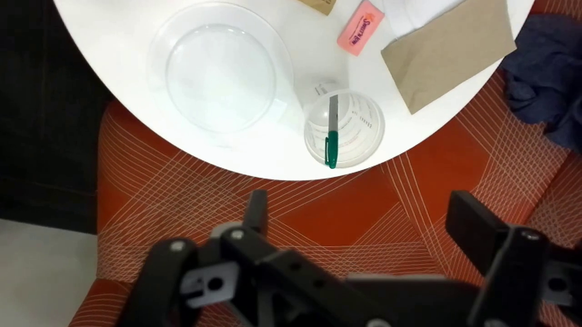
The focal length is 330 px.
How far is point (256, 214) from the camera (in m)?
0.132
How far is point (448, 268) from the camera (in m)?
1.035
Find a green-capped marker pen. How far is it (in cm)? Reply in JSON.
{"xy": [332, 142], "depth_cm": 37.7}
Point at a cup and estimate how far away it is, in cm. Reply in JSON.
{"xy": [360, 118], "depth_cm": 42.7}
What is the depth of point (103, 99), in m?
1.106
